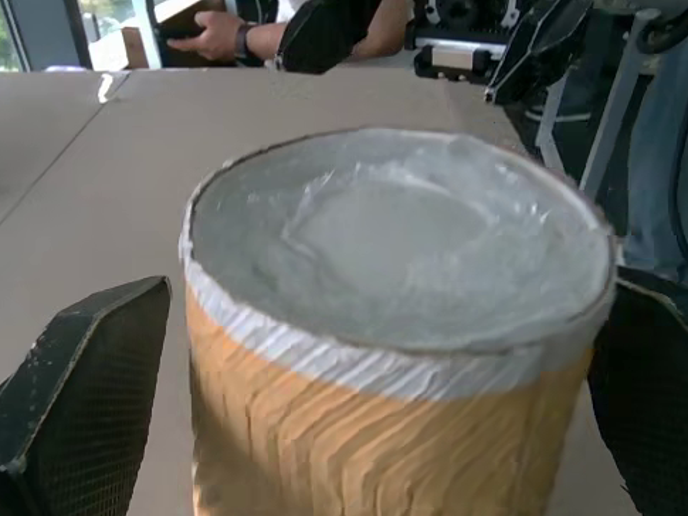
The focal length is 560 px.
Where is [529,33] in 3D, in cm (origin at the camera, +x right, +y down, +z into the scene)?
(6.2, -7.5, 18.9)

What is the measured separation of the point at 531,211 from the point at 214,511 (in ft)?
0.206

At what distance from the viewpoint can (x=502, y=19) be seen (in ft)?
0.695

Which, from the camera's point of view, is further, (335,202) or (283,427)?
(335,202)

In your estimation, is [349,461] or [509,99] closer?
[349,461]

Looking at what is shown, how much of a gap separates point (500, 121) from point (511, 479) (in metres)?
0.436

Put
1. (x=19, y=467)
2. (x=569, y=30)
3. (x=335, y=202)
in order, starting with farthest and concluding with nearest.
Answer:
(x=569, y=30), (x=335, y=202), (x=19, y=467)

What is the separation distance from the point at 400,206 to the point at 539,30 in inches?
5.23

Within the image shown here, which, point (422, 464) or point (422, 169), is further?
point (422, 169)

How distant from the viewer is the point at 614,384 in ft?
0.267

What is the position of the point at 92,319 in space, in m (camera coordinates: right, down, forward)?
(-0.032, 0.008, 0.069)

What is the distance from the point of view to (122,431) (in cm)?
7.3

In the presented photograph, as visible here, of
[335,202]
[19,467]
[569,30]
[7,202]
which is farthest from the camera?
[7,202]

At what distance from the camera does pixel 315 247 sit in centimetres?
7.6

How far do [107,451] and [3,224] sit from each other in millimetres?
349

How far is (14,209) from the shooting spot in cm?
37.0

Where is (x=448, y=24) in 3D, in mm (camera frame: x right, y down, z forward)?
(41, -92, 222)

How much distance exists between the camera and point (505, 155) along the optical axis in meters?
0.095

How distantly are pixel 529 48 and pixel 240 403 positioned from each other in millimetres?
163

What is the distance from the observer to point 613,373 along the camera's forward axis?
0.082 metres

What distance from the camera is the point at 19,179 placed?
0.402m

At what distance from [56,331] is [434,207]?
0.056m

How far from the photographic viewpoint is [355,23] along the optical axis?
235 millimetres
